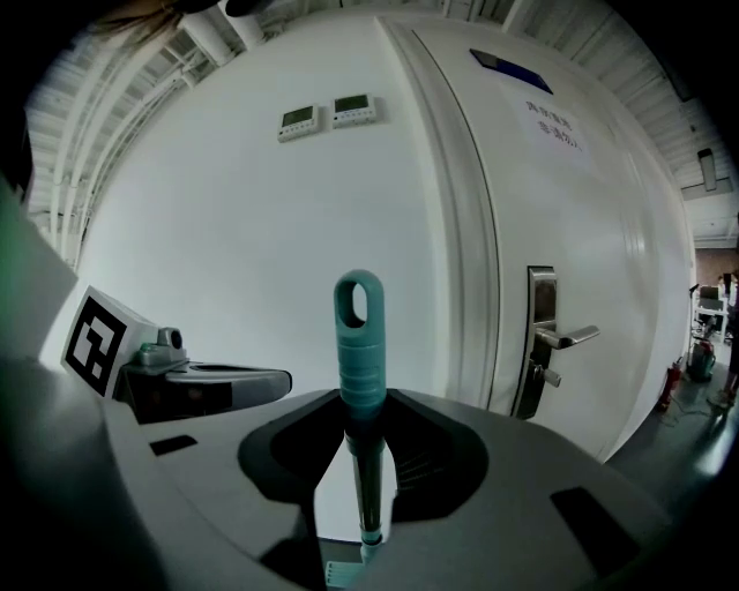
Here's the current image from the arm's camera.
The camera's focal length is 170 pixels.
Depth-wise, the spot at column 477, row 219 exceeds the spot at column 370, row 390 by 155mm.
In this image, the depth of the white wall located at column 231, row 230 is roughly 294mm.
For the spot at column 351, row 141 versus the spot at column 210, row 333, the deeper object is the spot at column 210, row 333.
